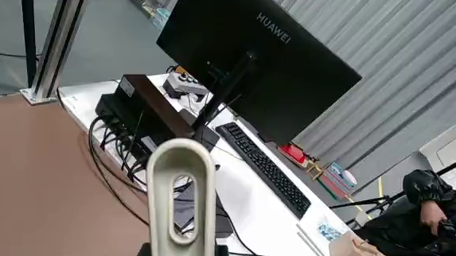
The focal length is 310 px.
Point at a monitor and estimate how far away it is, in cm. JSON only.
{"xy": [262, 65], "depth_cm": 87.1}
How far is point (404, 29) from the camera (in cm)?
288.4
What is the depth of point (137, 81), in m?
0.819
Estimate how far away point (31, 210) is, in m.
0.550
